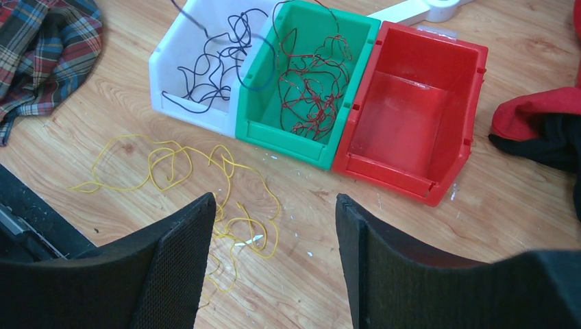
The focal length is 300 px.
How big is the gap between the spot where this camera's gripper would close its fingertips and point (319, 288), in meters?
0.212

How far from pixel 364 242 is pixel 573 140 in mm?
334

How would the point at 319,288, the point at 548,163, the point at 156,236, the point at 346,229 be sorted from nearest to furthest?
the point at 156,236 < the point at 346,229 < the point at 319,288 < the point at 548,163

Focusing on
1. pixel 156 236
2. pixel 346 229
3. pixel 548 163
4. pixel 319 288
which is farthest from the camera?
pixel 548 163

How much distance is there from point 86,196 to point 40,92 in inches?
7.17

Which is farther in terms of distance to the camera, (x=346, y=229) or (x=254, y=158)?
(x=254, y=158)

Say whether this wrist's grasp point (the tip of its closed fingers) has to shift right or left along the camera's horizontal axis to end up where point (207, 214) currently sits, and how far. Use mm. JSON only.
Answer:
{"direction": "left", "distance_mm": 30}

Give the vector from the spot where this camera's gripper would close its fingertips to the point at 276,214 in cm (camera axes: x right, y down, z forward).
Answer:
(-0.8, 4.2, 20.2)

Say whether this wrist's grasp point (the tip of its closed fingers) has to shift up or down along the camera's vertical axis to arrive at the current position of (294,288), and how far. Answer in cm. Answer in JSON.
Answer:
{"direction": "down", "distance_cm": 11.9}

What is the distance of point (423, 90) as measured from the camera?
39.3cm

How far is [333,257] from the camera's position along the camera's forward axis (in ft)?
1.086

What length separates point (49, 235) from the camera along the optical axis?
37.2cm

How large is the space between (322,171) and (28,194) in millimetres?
389

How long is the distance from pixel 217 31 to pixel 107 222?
0.293 metres

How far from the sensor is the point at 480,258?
1.051 feet

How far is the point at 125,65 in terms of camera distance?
44.5 centimetres

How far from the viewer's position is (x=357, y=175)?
328 millimetres

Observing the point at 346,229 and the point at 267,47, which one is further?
the point at 267,47

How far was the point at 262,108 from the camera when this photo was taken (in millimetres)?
378

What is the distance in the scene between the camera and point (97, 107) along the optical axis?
422 mm

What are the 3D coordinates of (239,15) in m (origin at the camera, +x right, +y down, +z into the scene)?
(-0.065, -0.198, 0.394)

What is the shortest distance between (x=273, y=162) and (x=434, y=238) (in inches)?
8.17

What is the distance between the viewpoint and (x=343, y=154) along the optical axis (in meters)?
0.320

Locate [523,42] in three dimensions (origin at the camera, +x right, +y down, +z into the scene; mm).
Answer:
(333, -169, 411)

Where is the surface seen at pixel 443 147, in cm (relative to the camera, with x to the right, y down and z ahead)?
(17.4, -1.7, 32.8)

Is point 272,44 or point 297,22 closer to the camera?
point 272,44

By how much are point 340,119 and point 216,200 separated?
0.178 m
